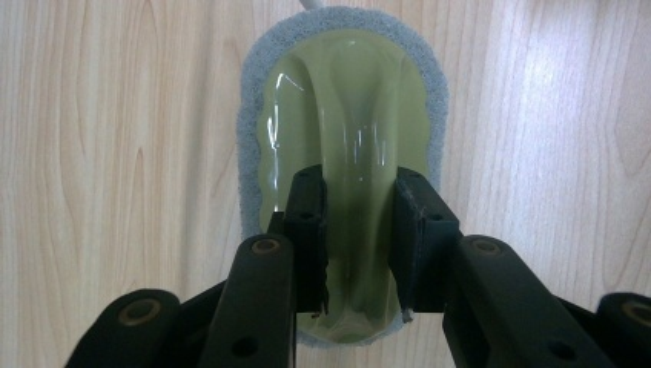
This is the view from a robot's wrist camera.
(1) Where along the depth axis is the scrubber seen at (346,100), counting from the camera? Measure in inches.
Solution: The camera is 3.7 inches from the scrubber seen at (346,100).
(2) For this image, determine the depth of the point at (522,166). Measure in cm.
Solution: The depth is 17.4 centimeters.
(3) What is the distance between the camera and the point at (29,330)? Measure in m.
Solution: Roughly 0.256 meters.
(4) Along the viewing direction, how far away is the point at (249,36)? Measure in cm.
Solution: 20.0 centimeters.
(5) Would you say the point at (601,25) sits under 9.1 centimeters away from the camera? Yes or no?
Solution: no
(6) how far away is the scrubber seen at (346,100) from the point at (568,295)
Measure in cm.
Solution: 16.6 centimeters or so.
